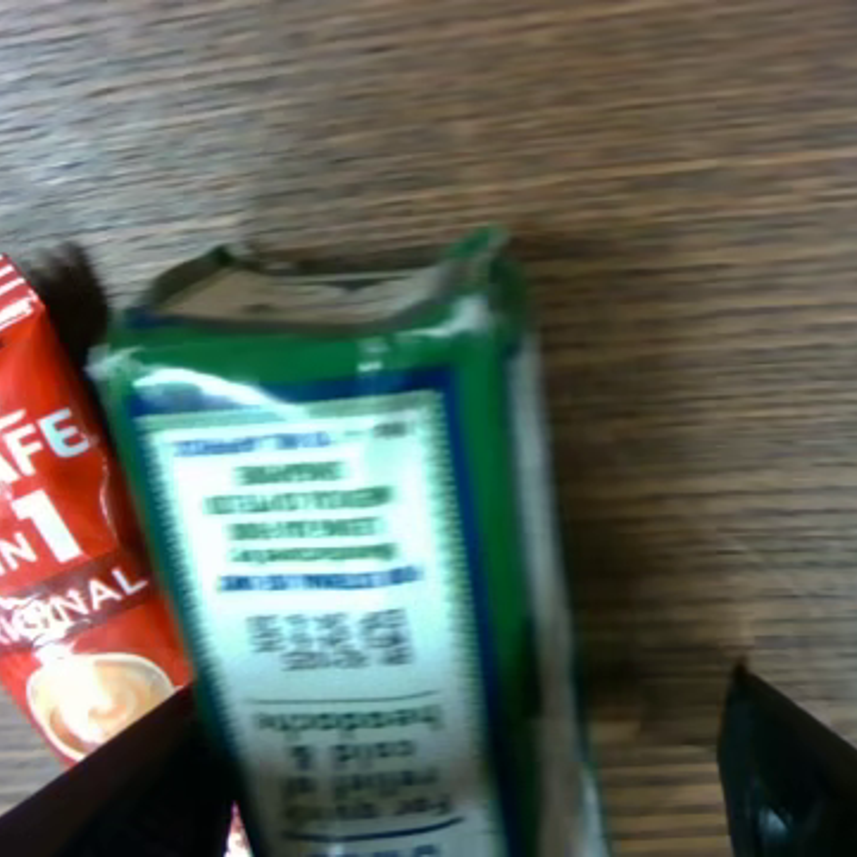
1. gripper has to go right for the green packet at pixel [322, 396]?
no
